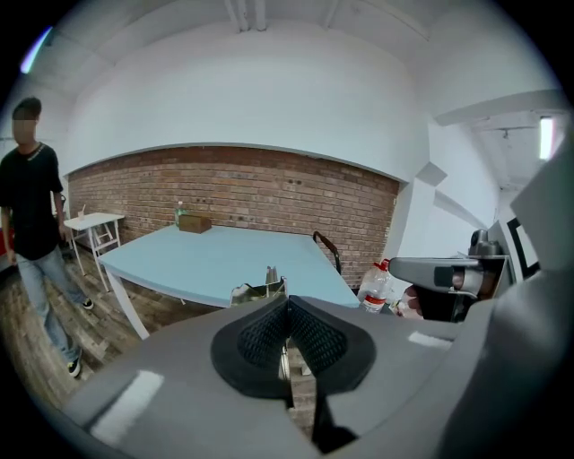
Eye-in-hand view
- In terms of depth, which comes first from the camera: the small brown box or the point at (339, 220)?
- The small brown box
- How far away from the viewer does the point at (331, 223) sit?
- 115.3 centimeters
- Is the point at (323, 194) less than 60 centimeters out from the lens?
- No
- Give me the direct distance from the point at (263, 180) to the light blue table at (225, 261).
- 69.7 centimeters
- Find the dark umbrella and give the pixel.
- Not found
